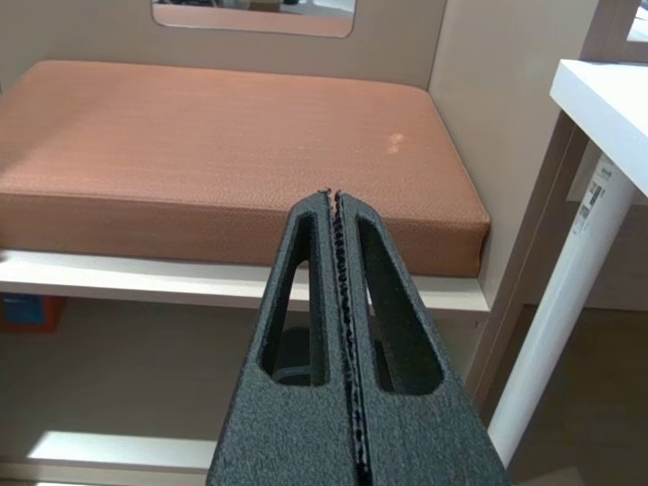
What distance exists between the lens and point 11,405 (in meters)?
0.903

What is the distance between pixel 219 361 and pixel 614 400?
30.52 inches

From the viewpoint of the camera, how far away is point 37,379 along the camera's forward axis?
949 millimetres

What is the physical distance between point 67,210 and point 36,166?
0.252 ft

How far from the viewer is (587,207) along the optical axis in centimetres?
54.9

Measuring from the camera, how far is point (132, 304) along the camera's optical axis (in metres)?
1.104

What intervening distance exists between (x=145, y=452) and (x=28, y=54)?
0.706 m

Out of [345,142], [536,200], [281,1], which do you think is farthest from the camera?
[281,1]

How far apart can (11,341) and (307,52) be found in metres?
0.739

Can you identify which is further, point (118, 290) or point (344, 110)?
point (344, 110)

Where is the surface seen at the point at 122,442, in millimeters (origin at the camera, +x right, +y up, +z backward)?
(-311, -307, -869)

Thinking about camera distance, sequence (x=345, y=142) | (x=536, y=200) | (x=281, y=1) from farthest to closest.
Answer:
1. (x=281, y=1)
2. (x=345, y=142)
3. (x=536, y=200)

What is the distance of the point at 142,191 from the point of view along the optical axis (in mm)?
659

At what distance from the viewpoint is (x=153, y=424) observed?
2.939 ft

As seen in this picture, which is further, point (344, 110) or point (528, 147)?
point (344, 110)

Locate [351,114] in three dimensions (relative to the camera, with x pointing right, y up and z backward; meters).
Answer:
(0.040, 0.196, -0.898)

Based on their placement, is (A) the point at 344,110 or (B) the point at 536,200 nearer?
(B) the point at 536,200

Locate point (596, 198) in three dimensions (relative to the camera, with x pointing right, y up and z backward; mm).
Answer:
(242, 40, -540)

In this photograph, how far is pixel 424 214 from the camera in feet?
2.279

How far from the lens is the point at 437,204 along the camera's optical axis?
2.322ft

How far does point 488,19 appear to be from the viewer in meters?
0.770

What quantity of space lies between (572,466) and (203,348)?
687 mm

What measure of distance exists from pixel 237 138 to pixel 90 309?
515mm
